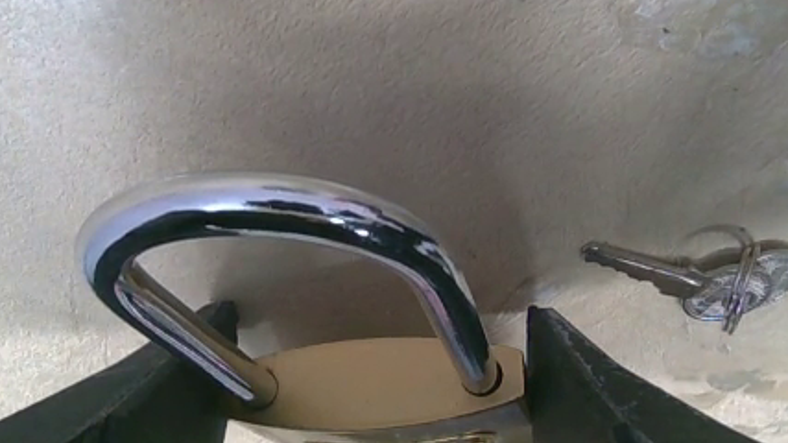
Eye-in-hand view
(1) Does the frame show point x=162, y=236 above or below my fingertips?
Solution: above
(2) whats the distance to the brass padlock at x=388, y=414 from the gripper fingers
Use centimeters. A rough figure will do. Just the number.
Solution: 3
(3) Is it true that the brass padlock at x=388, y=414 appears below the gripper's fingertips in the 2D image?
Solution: yes
